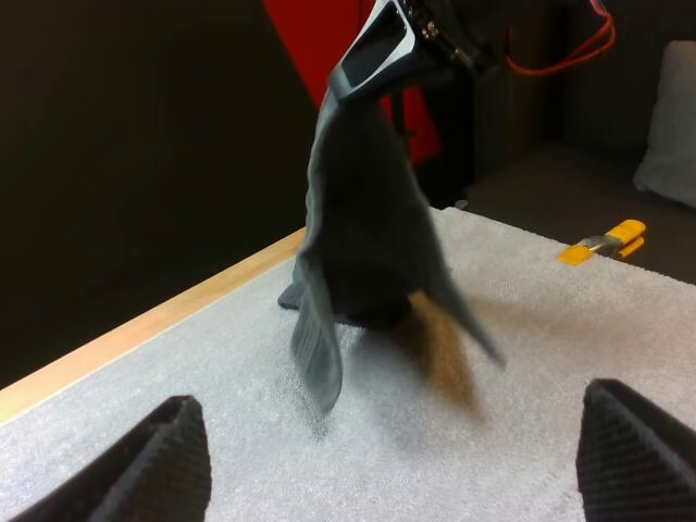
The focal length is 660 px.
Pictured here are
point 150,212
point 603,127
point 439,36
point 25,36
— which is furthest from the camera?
point 603,127

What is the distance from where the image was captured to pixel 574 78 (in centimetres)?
157.8

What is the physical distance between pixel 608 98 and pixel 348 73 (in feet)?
4.139

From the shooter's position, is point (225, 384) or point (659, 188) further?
point (659, 188)

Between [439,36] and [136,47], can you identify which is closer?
[439,36]

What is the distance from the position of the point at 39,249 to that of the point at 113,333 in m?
0.494

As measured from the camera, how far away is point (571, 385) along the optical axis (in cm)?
59.2

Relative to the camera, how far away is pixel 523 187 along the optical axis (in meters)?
1.460

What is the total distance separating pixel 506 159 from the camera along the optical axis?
1675 mm

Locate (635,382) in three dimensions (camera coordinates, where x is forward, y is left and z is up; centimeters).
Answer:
(58.8, -23.9, -9.7)

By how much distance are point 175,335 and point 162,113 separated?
645 millimetres

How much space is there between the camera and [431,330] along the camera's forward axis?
0.682 metres

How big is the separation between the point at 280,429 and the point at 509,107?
1.227 meters

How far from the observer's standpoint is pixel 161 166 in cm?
125.9

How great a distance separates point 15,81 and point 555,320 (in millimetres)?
884

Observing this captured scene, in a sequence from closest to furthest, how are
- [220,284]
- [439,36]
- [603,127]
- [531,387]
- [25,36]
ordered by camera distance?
[439,36], [531,387], [220,284], [25,36], [603,127]

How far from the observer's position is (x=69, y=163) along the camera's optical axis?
3.708ft

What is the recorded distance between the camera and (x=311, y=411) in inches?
23.52

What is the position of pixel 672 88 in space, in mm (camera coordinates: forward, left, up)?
(1264, -584, 349)

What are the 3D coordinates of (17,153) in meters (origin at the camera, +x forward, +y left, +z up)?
(1.066, 0.552, 0.190)

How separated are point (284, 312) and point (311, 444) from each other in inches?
7.95

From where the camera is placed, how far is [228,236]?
1.429m

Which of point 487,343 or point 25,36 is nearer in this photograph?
point 487,343
